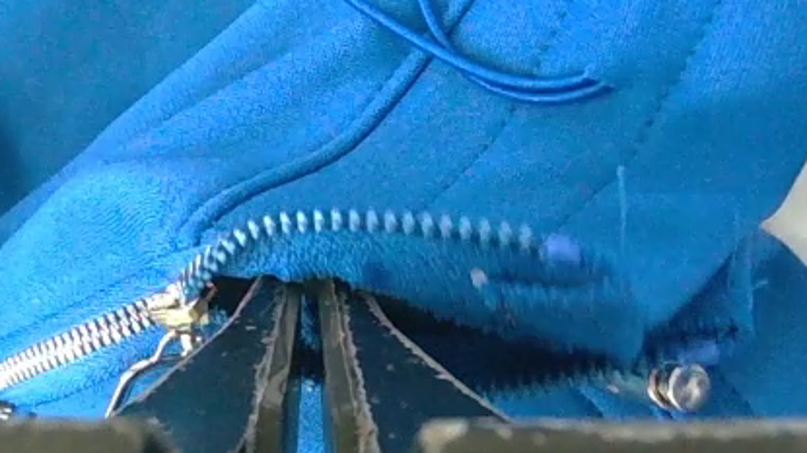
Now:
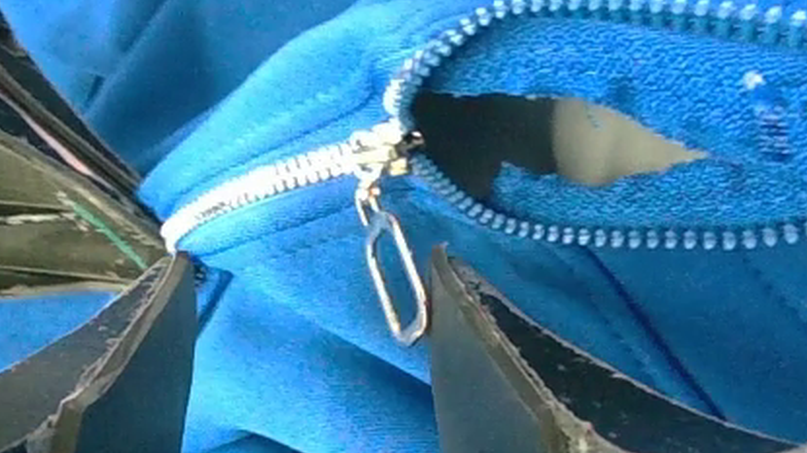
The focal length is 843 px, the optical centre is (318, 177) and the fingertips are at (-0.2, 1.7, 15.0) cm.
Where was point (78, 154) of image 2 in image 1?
out of view
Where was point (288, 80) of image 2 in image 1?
[72, 241]
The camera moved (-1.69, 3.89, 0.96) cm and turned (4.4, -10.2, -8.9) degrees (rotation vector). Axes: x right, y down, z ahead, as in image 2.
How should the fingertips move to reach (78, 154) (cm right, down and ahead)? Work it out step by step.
Same point in image 1: out of view, so can't triangulate
Estimated depth ~ 21.7 cm
Right of the camera = (x - centre x) * depth / focal length = (78 - 318) * 21.7 / 843 = -6.2 cm
Down from the camera = (y - centre y) * depth / focal length = (154 - 177) * 21.7 / 843 = -0.6 cm
Offset = (right, down, depth) - fingertips = (-6.2, -0.6, 21.7) - (-0.2, 1.7, 15.0) = (-6.0, -2.3, 6.7) cm
Would the fingertips close on that exact spot? no
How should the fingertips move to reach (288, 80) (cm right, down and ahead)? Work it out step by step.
Same point in image 1: (72, 241)
Lens distortion: small
With the camera's turn undone = (72, 241) rotated by (-4.4, 10.2, 8.9) degrees = (215, 277)
Shift in y = 277 - 80 = 197 px
Pixels from centre = 277 - 177 = 100 px
Depth = (focal length * move down - pixels from centre * move ahead) / shift = (843 * 3.89 - 100 * 0.96) / 197 = (3279.27 - 96) / 197 = 3183.27 / 197 = 16.2 cm
Right of the camera = (x - centre x) * depth / focal length = (288 - 318) * 16.2 / 843 = -0.6 cm
Down from the camera = (y - centre y) * depth / focal length = (80 - 177) * 16.2 / 843 = -1.9 cm
Offset = (right, down, depth) - fingertips = (-0.6, -1.9, 16.2) - (-0.2, 1.7, 15.0) = (-0.4, -3.6, 1.2) cm
Would the fingertips close on that exact spot? no
